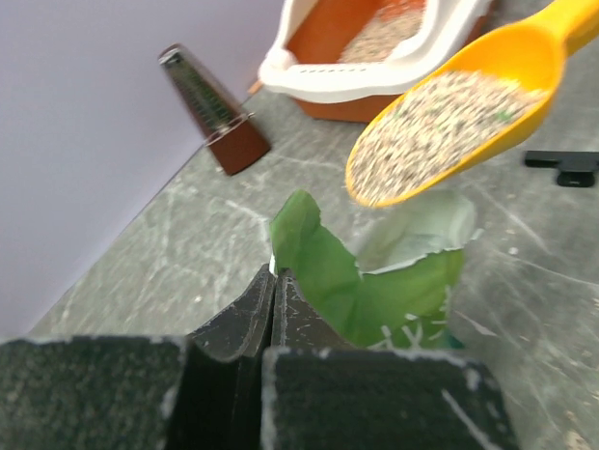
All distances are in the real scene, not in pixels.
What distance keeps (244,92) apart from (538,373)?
699 mm

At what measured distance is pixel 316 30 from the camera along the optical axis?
63.0 cm

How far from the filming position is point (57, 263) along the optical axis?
0.675 meters

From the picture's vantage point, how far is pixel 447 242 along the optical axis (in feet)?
0.782

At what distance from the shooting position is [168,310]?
1.796ft

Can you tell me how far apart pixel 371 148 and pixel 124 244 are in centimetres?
60.4

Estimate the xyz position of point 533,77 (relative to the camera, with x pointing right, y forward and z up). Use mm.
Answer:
(119, 192, 75)

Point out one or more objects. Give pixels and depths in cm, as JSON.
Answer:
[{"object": "full scoop", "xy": [527, 52], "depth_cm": 19.3}]

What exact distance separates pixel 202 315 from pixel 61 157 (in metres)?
0.365

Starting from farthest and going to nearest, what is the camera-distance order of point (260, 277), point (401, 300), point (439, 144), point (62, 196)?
1. point (62, 196)
2. point (401, 300)
3. point (439, 144)
4. point (260, 277)

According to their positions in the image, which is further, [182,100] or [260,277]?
[182,100]

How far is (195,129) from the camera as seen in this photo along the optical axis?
0.753 meters

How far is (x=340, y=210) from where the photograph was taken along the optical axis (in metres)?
0.507

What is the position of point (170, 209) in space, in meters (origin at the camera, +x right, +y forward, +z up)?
(-0.235, 0.683, 0.029)

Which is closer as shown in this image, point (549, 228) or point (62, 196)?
point (549, 228)

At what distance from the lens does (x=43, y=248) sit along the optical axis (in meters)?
0.651

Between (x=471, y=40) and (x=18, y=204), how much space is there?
28.65 inches

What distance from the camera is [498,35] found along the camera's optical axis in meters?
0.197
